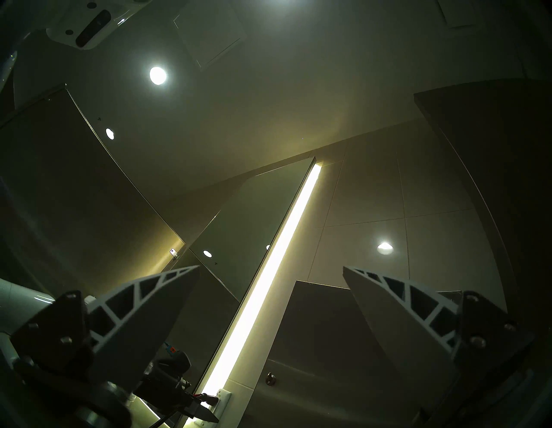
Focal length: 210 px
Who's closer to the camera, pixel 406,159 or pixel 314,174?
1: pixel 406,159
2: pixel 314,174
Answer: 1
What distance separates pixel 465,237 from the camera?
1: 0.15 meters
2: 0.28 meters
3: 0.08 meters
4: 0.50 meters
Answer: 4
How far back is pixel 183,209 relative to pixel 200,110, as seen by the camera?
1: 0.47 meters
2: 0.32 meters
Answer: 2
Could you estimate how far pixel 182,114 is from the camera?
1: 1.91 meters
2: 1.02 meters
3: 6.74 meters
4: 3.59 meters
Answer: 1
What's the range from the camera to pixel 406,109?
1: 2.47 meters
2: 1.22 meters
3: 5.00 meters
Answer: 2
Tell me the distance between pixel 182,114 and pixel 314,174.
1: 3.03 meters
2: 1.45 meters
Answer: 2
